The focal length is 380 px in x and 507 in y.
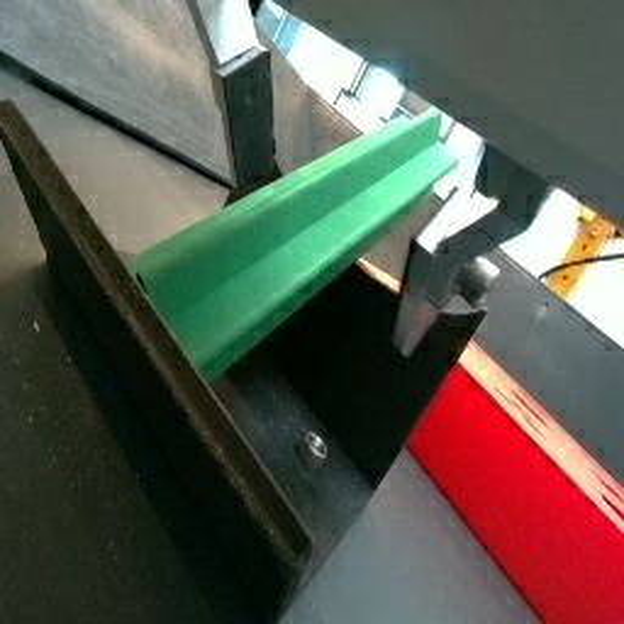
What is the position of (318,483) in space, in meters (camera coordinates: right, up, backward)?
(0.005, -0.045, -0.132)

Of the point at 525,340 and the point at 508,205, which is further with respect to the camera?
the point at 525,340

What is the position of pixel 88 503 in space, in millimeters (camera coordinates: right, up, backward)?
(-47, -32, -83)

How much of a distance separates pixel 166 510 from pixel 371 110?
109.36 inches

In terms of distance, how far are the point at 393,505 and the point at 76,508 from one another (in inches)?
5.13

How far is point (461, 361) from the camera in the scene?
0.737 ft

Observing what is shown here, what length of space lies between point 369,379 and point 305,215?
55mm

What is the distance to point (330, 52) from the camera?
118.58 inches

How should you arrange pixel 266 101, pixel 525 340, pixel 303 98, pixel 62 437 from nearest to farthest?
1. pixel 62 437
2. pixel 266 101
3. pixel 525 340
4. pixel 303 98

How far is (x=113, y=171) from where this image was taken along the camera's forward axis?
23.6 cm

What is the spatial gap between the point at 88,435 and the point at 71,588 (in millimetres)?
31

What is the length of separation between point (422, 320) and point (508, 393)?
173 millimetres

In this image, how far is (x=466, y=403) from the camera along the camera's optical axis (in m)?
0.212

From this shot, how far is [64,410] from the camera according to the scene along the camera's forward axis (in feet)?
0.312

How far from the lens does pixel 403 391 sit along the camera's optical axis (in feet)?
0.487

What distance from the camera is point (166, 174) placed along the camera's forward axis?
1.021 ft

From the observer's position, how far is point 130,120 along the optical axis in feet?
1.025

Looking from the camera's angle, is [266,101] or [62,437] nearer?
[62,437]

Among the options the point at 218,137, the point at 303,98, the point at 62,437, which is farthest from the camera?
the point at 303,98

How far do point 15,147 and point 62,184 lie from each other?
0.057 feet

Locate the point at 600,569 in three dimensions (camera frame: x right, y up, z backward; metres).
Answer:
(0.135, -0.088, -0.173)

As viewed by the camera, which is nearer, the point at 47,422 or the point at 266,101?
the point at 47,422

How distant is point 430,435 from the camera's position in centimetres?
22.2
